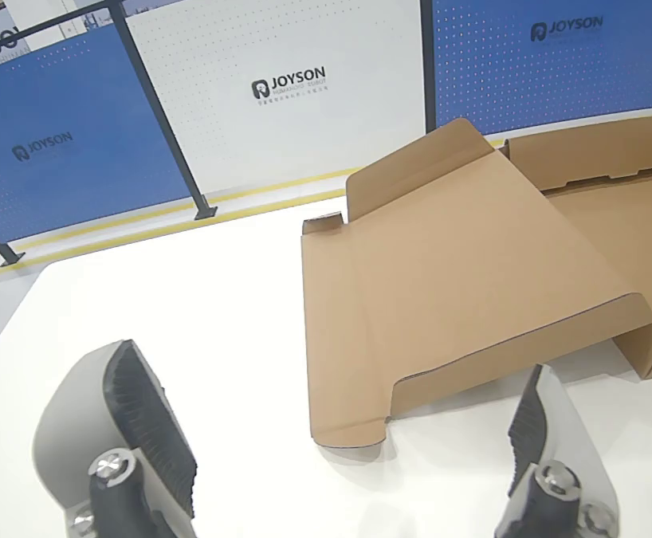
closest to lens, the spot at (302, 51) or the spot at (190, 180): The spot at (302, 51)
the spot at (214, 85) camera depth: 2.25m
depth of the spot at (92, 106): 2.29m
the spot at (557, 83) range from camera: 2.28m
d(the spot at (214, 85), the spot at (402, 101)): 1.03m
the spot at (402, 101) depth value: 2.33m
depth to the spot at (554, 69): 2.25m
